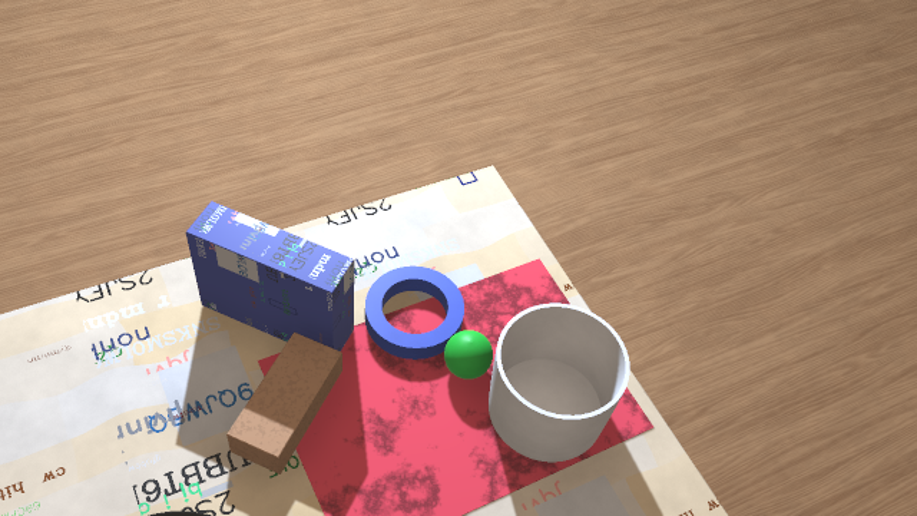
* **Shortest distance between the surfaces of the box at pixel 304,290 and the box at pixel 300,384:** 0.6 centimeters
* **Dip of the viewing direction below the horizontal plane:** 52 deg
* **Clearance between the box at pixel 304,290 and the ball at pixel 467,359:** 10.8 centimeters
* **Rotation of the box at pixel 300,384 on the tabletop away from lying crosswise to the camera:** 67 deg
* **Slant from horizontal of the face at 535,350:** 87 deg
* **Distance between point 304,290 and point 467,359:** 18.9 centimeters
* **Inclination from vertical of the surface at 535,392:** 90 deg
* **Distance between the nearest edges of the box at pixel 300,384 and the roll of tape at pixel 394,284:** 5.1 centimeters
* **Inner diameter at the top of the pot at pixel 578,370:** 12.7 centimeters
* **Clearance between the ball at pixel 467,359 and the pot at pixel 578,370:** 0.8 centimeters
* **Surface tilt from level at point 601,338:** 88 deg
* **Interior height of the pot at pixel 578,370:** 9.8 centimeters
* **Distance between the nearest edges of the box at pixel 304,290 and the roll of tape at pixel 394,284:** 1.5 centimeters
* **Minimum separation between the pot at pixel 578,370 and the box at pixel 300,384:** 16.2 centimeters
